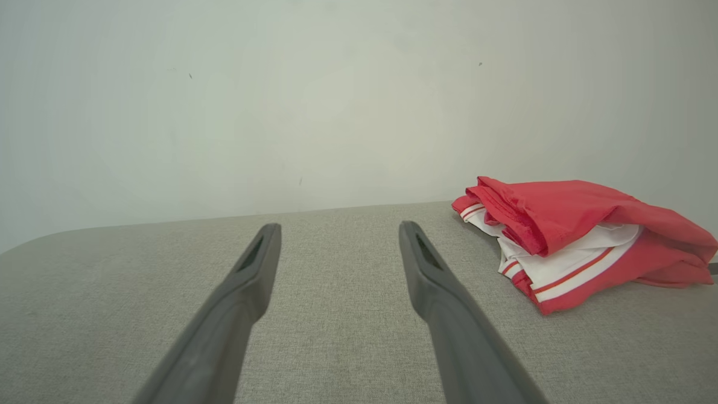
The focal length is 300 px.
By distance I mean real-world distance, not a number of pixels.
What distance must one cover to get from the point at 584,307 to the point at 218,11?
28.14 inches

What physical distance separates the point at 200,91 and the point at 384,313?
0.594 m

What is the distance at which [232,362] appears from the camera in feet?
0.214

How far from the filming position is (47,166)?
674 millimetres

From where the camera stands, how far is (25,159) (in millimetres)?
669

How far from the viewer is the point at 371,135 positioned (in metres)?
0.636

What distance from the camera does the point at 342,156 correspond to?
2.142 ft

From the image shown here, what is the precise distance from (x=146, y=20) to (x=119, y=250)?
1.479ft

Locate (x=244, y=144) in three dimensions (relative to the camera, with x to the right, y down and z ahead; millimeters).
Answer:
(-250, -126, 649)

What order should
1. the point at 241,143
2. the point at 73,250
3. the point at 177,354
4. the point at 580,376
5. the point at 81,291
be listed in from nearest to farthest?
the point at 177,354, the point at 580,376, the point at 81,291, the point at 73,250, the point at 241,143

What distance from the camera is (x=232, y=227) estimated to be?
458 mm

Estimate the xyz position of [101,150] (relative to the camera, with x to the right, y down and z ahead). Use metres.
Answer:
(-0.592, -0.120, 0.659)

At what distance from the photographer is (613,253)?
275mm

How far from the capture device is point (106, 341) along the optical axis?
25.6cm

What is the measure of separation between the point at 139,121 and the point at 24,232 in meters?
0.513

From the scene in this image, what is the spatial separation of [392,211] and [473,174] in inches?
11.05

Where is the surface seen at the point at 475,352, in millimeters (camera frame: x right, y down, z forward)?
(25, 33, 63)

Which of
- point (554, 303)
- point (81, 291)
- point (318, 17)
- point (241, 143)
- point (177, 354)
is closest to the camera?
point (177, 354)

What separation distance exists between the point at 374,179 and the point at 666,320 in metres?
0.507

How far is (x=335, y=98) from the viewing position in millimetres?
613

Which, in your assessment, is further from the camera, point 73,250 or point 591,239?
point 73,250

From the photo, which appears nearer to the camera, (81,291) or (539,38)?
(81,291)

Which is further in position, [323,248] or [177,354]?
[323,248]
